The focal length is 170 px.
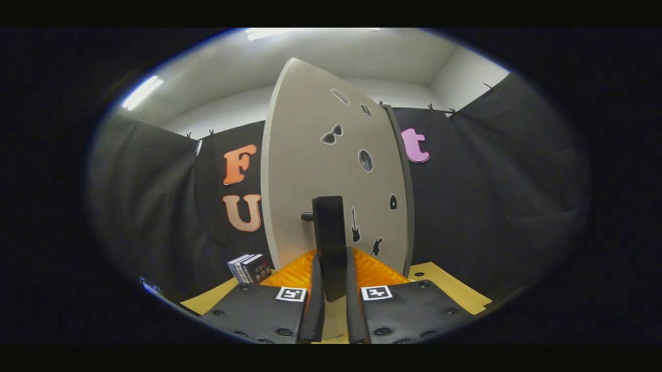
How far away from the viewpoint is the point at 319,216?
0.111 metres

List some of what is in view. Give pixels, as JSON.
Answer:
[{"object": "yellow table", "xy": [207, 300]}, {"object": "small box", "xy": [250, 267]}, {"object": "cabinet door", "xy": [331, 170]}, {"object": "dark handle", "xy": [329, 243]}]
